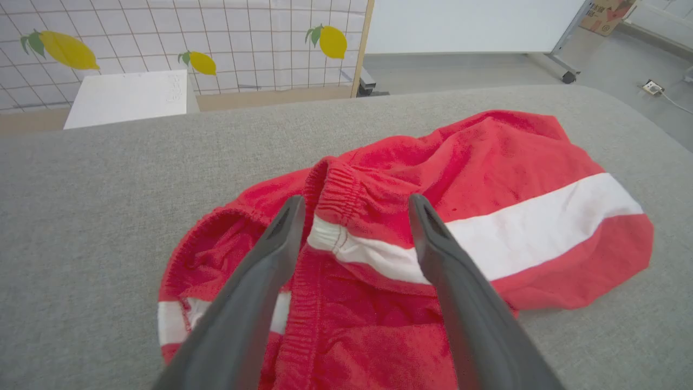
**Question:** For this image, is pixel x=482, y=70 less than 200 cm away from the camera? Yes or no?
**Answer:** yes

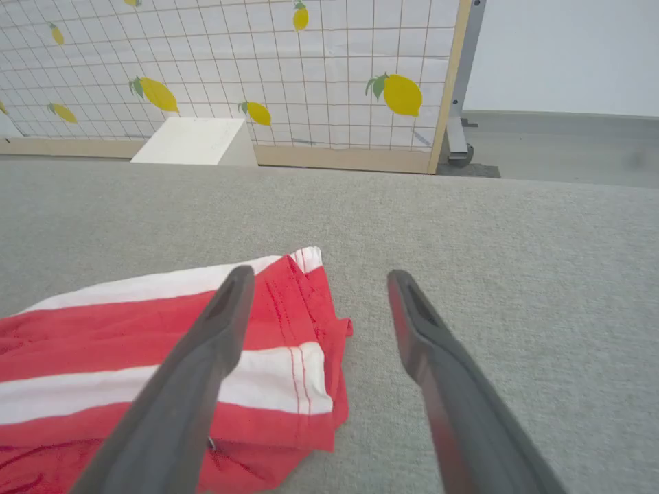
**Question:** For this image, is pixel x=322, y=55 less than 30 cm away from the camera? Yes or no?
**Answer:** no

